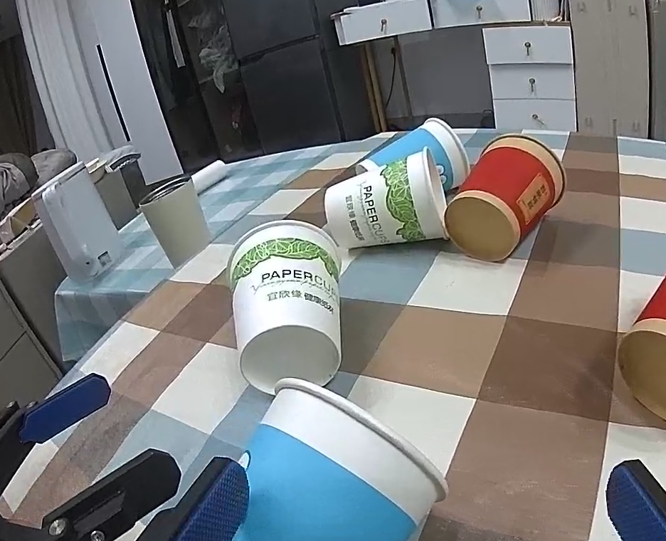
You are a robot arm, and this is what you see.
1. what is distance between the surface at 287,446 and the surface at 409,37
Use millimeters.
2221
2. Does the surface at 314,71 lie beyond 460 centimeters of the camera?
no
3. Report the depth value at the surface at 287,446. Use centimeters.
12.1
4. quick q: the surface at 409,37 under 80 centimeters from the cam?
no
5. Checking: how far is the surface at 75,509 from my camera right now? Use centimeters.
10.5
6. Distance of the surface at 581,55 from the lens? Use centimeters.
136.8
